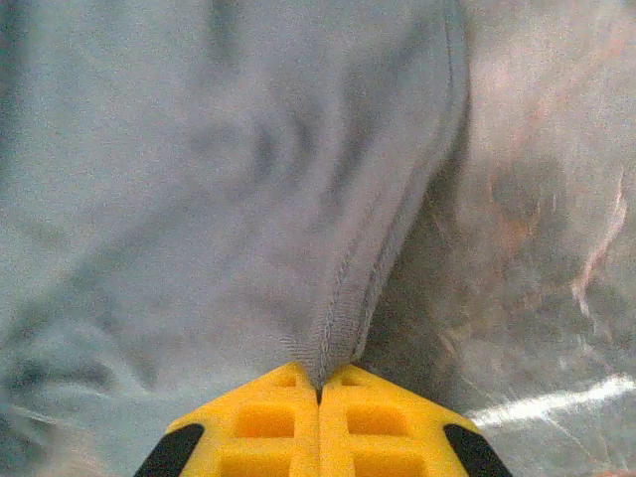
depth check: the surface at 147,345 beyond the surface at 514,178? Answer yes or no.
Answer:
Yes
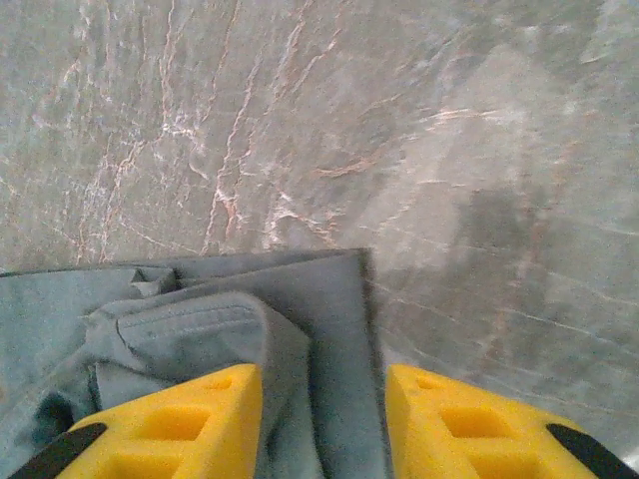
depth check: the surface at 194,333 beyond the surface at 440,49? Answer yes or no.
Answer:
Yes
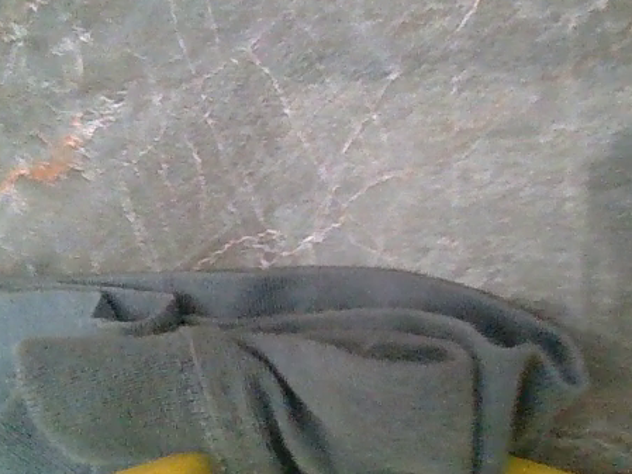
depth check: the surface at 182,272 beyond the surface at 444,387? Answer yes or no.
Answer:
Yes
